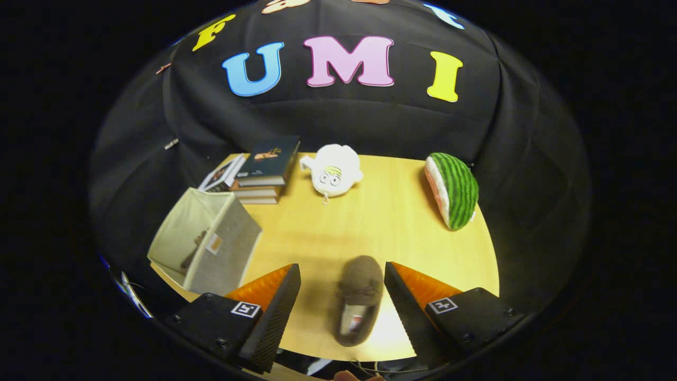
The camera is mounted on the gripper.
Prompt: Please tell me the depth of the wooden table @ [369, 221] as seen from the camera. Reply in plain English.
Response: I'd estimate 46.2 cm.

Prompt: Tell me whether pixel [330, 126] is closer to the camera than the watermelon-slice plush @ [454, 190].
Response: Nope.

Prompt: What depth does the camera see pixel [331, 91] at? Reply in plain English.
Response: I'd estimate 59.3 cm.

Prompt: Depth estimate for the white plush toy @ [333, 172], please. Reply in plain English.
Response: Somewhere near 48.9 cm.

